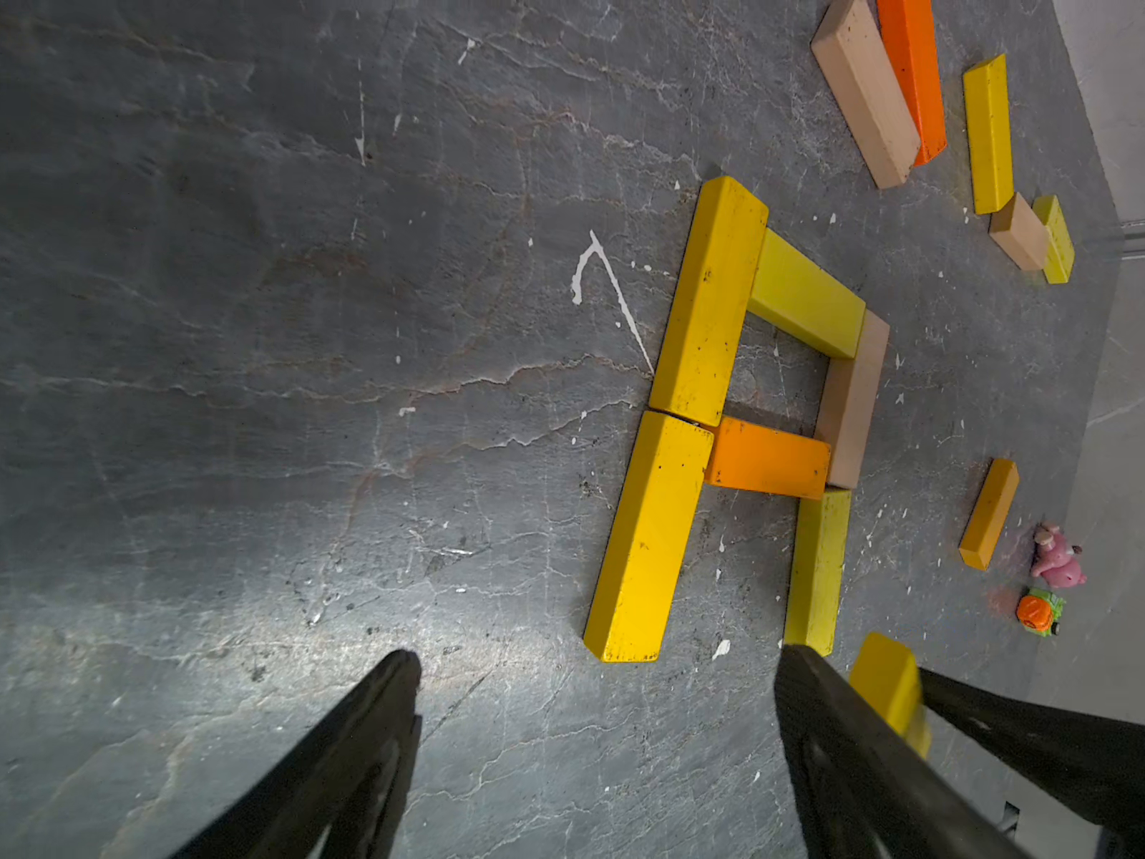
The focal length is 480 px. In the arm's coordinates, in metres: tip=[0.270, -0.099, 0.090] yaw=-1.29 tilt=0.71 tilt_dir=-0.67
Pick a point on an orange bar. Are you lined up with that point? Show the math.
Orange bar: pixel (768, 464)
Where the gripper would land if lowered vertically: (465, 557)
Gap right in the image ≈ 0.139 m
Gap up in the image ≈ 0.016 m
Image right, in the arm's axes = (cos(yaw), sin(yaw)) = (cos(-1.29), sin(-1.29)) = (0.277, -0.961)
Image up, in the arm's axes = (-sin(yaw), cos(yaw)) = (0.961, 0.277)
Move = gap right * image right + gap up * image up = 0.139 * (0.277, -0.961) + 0.016 * (0.961, 0.277) = (0.054, -0.129) m
Target = tip + move = (0.270, -0.099) + (0.054, -0.129) = (0.324, -0.228) m
Distance to move = sqrt(0.054^2 + (-0.129)^2) = 0.140 m
Lined up (within 0.02 m)? 0.140 >= 0.02, so no
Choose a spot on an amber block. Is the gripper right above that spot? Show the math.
Amber block: pixel (990, 513)
Where the gripper would land if lowered vertically: (465, 557)
Gap right in the image ≈ 0.440 m
Gap up in the image ≈ -0.056 m (as if seen from straight overhead; perspective puts the point's pixel above the landing spot)
Image right, in the arm's axes = (cos(yaw), sin(yaw)) = (cos(-1.29), sin(-1.29)) = (0.277, -0.961)
Image up, in the arm's axes = (-sin(yaw), cos(yaw)) = (0.961, 0.277)
Move = gap right * image right + gap up * image up = 0.440 * (0.277, -0.961) + (-0.056) * (0.961, 0.277) = (0.068, -0.438) m
Target = tip + move = (0.270, -0.099) + (0.068, -0.438) = (0.338, -0.537) m
Distance to move = sqrt(0.068^2 + (-0.438)^2) = 0.443 m
Lined up (within 0.02 m)? 0.443 >= 0.02, so no
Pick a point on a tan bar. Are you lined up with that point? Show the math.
Tan bar: pixel (856, 403)
Where the gripper would land if lowered vertically: (465, 557)
Gap right in the image ≈ 0.208 m
Gap up in the image ≈ 0.040 m
Image right, in the arm's axes = (cos(yaw), sin(yaw)) = (cos(-1.29), sin(-1.29)) = (0.277, -0.961)
Image up, in the arm's axes = (-sin(yaw), cos(yaw)) = (0.961, 0.277)
Move = gap right * image right + gap up * image up = 0.208 * (0.277, -0.961) + 0.040 * (0.961, 0.277) = (0.096, -0.189) m
Target = tip + move = (0.270, -0.099) + (0.096, -0.189) = (0.366, -0.288) m
Distance to move = sqrt(0.096^2 + (-0.189)^2) = 0.212 m
Lined up (within 0.02 m)? 0.212 >= 0.02, so no
